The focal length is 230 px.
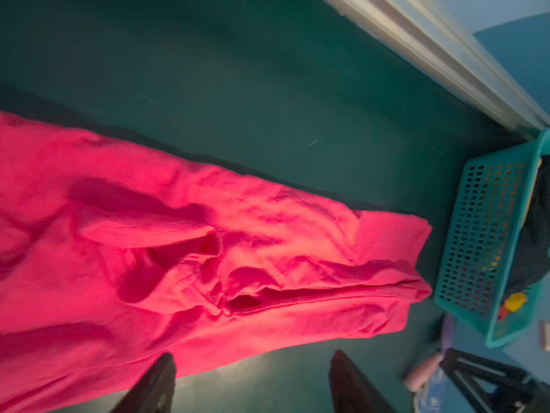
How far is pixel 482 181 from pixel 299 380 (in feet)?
1.498

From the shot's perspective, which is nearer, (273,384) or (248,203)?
(248,203)

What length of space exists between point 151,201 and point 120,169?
3.3 centimetres

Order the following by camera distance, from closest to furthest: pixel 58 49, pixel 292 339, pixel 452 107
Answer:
pixel 58 49 < pixel 292 339 < pixel 452 107

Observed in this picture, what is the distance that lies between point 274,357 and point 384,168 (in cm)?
30.1

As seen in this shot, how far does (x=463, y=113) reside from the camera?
0.465m

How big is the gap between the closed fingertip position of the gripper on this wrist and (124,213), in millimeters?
147

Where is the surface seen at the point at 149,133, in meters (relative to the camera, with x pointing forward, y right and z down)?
(0.190, -0.107, -0.057)

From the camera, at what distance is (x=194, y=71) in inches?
7.96

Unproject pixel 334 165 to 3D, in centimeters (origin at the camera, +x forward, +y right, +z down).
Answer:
(31.0, 7.5, -4.9)

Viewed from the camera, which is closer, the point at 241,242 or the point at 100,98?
the point at 100,98

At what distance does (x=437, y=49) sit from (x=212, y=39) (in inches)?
11.91

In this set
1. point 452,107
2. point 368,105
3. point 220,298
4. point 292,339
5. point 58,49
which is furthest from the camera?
point 452,107

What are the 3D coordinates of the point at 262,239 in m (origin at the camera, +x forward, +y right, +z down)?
(0.257, -0.015, 0.035)

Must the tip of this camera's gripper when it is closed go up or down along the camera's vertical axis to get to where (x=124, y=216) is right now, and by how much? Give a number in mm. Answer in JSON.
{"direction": "up", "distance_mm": 48}

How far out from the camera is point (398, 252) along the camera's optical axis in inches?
16.51

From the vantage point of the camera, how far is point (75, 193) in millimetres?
160

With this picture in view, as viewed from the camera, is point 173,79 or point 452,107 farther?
point 452,107

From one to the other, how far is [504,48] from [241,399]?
0.541 m

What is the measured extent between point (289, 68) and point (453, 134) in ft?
1.207

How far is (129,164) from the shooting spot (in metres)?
0.176

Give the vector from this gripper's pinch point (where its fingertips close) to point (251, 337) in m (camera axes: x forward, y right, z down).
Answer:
(0.171, -0.019, 0.088)

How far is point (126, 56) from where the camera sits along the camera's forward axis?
0.571 feet

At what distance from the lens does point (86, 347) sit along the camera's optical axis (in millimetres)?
169

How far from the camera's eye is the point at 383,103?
341 mm

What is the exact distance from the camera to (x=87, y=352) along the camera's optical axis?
17.0 cm

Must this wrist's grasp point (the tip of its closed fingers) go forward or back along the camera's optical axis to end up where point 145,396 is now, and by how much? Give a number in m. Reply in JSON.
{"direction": "back", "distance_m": 0.029}
